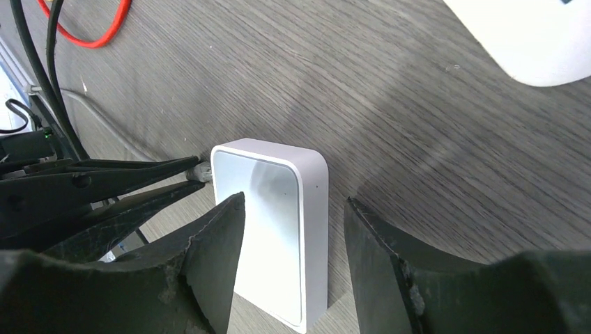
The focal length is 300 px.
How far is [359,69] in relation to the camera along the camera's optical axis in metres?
0.130

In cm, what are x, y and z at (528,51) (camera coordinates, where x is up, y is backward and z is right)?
(3.6, -9.3, 7.2)

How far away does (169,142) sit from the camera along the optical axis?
0.821 feet

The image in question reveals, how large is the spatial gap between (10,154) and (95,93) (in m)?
0.190

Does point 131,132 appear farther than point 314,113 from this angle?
Yes

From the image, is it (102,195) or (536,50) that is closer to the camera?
(536,50)

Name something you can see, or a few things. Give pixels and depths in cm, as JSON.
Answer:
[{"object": "plug", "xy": [202, 170], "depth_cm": 22.0}, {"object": "switch", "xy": [279, 223], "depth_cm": 15.4}]

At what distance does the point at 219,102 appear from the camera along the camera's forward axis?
0.195m

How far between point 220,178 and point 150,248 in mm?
94

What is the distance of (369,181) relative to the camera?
5.57 inches

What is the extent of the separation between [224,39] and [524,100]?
15.1 cm

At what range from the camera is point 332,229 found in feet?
0.539

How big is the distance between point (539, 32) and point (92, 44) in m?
0.331

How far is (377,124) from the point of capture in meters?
0.132

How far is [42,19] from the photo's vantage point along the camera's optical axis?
361mm

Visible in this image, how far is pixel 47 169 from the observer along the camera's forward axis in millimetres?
168

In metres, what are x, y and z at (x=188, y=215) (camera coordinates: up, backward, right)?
(-0.042, -0.264, -0.095)

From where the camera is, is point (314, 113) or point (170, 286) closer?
point (170, 286)
